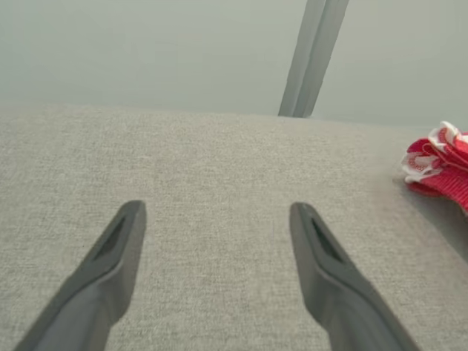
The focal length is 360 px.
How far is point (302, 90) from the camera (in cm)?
69.7
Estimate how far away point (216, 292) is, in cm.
18.8
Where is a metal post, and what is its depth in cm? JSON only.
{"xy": [321, 27], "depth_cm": 63.2}
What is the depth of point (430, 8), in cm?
62.2
